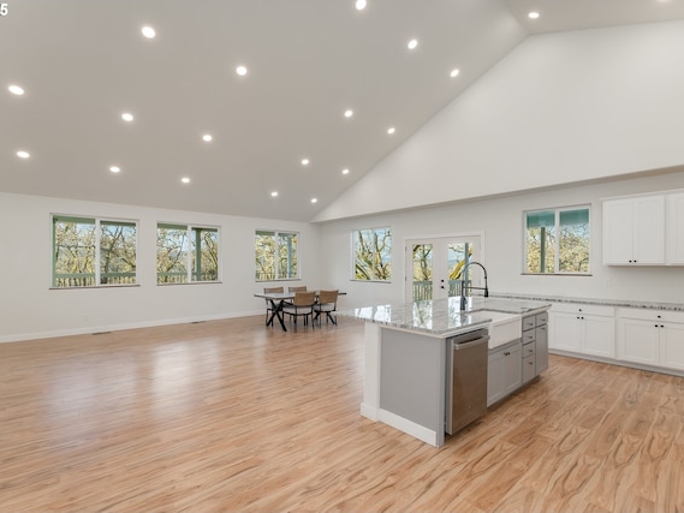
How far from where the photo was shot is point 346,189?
8.69 metres

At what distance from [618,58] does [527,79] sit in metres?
1.12

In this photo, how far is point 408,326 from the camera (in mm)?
2695

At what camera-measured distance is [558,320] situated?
16.9 feet

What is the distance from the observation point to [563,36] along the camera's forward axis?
5.06 m

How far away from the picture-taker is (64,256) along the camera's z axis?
6.62 metres

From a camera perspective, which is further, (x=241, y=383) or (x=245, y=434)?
(x=241, y=383)

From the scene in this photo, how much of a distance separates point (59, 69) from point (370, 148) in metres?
5.05

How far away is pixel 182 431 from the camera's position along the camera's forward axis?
2.82 meters

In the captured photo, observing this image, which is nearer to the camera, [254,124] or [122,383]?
[122,383]

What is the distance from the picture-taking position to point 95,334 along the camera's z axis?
654 cm

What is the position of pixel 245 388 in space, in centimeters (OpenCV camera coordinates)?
(-108, 148, 380)

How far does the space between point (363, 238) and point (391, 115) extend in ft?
12.2

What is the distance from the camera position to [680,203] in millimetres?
4258

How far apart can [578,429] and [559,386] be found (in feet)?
3.69

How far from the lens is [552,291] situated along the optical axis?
5710 millimetres

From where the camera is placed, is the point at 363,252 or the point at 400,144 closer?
the point at 400,144

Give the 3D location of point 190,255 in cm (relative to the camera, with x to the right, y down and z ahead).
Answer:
(-369, -3, 826)

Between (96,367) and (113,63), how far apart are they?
12.6 feet

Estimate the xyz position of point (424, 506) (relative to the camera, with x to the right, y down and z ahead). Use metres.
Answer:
(0.47, 1.44, 1.97)

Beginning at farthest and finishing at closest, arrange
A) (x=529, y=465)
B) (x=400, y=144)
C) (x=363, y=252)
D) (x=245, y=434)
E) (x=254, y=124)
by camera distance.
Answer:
(x=363, y=252)
(x=400, y=144)
(x=254, y=124)
(x=245, y=434)
(x=529, y=465)

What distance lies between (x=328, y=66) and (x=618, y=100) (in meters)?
3.96

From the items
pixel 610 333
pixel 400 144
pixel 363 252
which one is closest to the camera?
pixel 610 333
